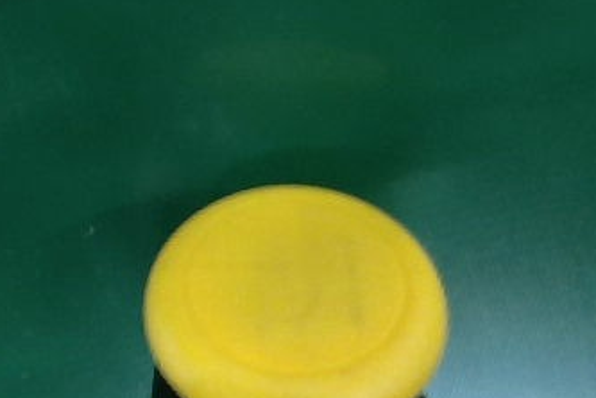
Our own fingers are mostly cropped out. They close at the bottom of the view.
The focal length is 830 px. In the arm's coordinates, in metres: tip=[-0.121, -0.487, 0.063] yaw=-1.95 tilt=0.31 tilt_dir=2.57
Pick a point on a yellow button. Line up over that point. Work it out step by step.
Yellow button: at (298, 305)
Going straight down, the gripper lands at: (276, 391)
Error right in the picture ≈ 0.002 m
Error up in the picture ≈ 0.038 m
Picture right, in the arm's axes = (cos(yaw), sin(yaw)) = (cos(-1.95), sin(-1.95)) = (-0.370, -0.929)
Picture up, in the arm's axes = (-sin(yaw), cos(yaw)) = (0.929, -0.370)
Move = error right * picture right + error up * picture up = 0.002 * (-0.370, -0.929) + 0.038 * (0.929, -0.370) = (0.035, -0.016) m
New position = tip + move = (-0.121, -0.487) + (0.035, -0.016) = (-0.086, -0.503) m
Length of the move = sqrt(0.035^2 + (-0.016)^2) = 0.038 m
Already lined up (within 0.02 m)? 0.038 >= 0.02, so no
